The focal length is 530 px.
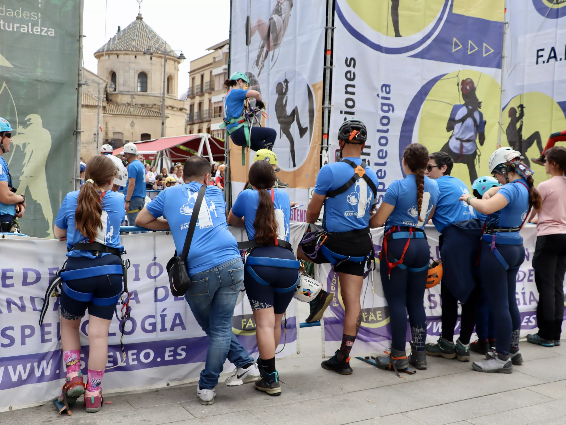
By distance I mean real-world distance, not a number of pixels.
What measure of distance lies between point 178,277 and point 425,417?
2.04m

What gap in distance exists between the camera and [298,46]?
7794mm

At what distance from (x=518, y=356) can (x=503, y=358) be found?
1.22ft

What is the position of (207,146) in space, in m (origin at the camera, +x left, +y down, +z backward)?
(3.43, -2.99, -24.08)

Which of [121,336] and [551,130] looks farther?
[551,130]

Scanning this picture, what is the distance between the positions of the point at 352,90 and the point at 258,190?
3.67 metres

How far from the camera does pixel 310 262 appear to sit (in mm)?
4914

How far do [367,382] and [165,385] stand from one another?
1.69 meters

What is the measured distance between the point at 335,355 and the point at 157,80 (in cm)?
7921

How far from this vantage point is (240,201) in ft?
13.8

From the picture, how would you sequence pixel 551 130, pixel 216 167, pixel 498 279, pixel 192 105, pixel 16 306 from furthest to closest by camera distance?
1. pixel 192 105
2. pixel 216 167
3. pixel 551 130
4. pixel 498 279
5. pixel 16 306

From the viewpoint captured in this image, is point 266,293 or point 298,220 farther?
point 298,220

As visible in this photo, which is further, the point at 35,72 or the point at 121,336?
the point at 35,72

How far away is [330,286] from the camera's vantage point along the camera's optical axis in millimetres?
5028

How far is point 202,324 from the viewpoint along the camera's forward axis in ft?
13.4

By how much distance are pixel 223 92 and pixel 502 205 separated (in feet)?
205

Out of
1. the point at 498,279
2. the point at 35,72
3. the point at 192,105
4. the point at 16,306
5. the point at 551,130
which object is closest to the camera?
the point at 16,306

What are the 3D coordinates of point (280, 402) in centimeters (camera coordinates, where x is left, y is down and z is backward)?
(2, 145, -401)

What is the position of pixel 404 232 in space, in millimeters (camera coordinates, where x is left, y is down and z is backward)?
(-1069, 179, -4630)

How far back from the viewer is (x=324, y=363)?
4826 mm

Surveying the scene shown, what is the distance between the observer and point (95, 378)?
3773 millimetres

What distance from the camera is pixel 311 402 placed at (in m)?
4.01

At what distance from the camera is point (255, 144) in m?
7.25
